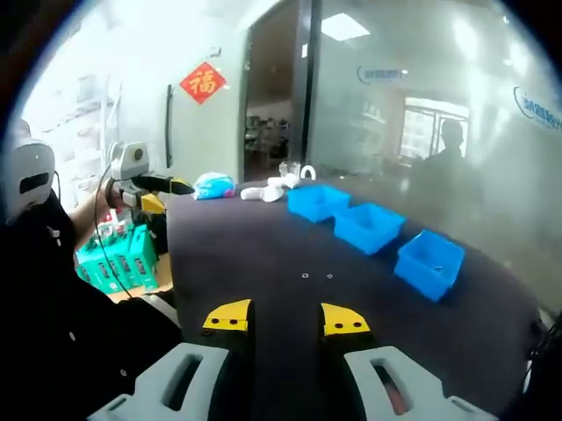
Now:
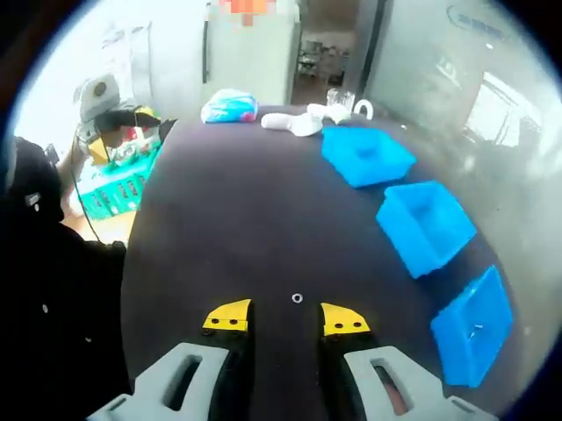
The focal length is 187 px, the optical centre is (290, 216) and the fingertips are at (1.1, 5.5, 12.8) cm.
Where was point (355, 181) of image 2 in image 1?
[315, 218]
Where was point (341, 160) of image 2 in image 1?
[303, 209]
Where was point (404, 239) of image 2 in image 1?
[355, 236]
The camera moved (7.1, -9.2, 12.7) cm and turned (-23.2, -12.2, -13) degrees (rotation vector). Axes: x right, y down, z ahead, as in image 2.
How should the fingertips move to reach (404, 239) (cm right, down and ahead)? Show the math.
Same point in image 1: (355, 236)
Lens distortion: large, but it mostly cancels out here
With the camera's turn undone = (355, 236) rotated by (23.2, 12.2, 13) degrees = (408, 178)
Disparity in y = 178 - 239 = -61 px
Pixels from centre = 178 - 216 = -38 px
Depth = (focal length × move down - pixels from centre × move ahead) / disparity = (187 × (-9.2) - (-38) × 12.7) / (-61) = (-1720.4 - (-482.6)) / (-61) = -1237.8 / (-61) = 20.3 cm
Right of the camera ≈ 14.3 cm
Down from the camera ≈ 2.8 cm
Offset = (right, down, depth) - fingertips = (14.3, 2.8, 20.3) - (1.1, 5.5, 12.8) = (13.2, -2.7, 7.5) cm
Between the fingers? no
